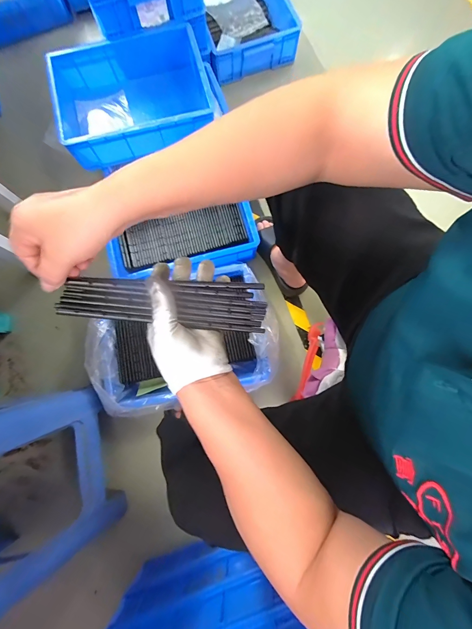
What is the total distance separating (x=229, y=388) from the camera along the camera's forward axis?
28.7 centimetres

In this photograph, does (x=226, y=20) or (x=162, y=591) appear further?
(x=226, y=20)

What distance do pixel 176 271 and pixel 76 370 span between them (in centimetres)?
64.5

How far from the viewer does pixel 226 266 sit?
73.8cm

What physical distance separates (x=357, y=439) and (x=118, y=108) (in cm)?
107.7

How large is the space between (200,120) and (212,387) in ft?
2.488

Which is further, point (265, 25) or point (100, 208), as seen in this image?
point (265, 25)

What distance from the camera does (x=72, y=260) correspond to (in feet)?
0.835

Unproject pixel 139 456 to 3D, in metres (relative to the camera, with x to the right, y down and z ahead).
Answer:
(-0.278, 0.412, 0.814)

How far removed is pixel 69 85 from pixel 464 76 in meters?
1.052

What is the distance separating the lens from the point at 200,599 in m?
0.515

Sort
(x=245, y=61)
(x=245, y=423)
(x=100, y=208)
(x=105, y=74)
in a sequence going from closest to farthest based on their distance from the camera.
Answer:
(x=100, y=208) < (x=245, y=423) < (x=105, y=74) < (x=245, y=61)

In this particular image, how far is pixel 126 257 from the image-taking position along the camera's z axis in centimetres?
80.3

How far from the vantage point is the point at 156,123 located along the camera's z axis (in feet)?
2.398

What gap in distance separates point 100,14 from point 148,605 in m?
1.400

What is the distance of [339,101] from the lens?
23.5cm

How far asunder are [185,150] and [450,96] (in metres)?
0.187

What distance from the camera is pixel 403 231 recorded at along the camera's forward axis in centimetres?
38.3

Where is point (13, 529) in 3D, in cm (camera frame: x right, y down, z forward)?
(-58.0, 56.2, 73.4)

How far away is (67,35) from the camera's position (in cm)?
114.5

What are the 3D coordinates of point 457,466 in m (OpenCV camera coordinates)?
(0.134, 0.092, 0.171)

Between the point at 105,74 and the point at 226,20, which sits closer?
the point at 105,74

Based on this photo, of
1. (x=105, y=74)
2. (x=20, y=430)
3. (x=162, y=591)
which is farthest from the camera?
(x=105, y=74)
